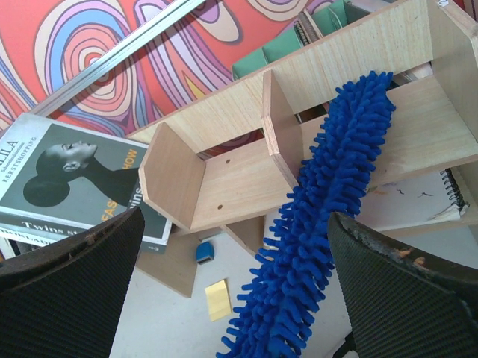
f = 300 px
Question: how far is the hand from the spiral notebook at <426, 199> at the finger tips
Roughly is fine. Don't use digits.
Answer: thirty-five centimetres

